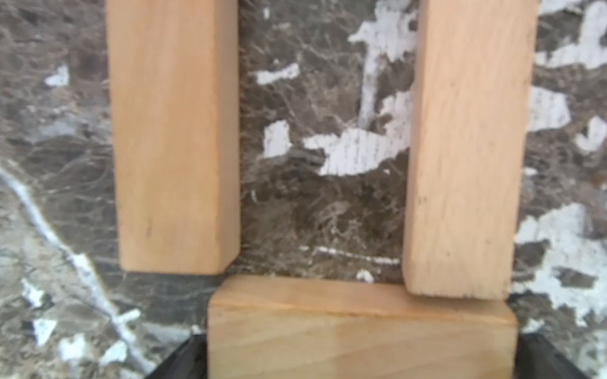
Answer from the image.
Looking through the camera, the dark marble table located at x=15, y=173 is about 108 millimeters away.
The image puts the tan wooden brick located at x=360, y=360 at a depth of 87 millimeters.
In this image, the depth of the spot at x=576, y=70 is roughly 76 millimeters.
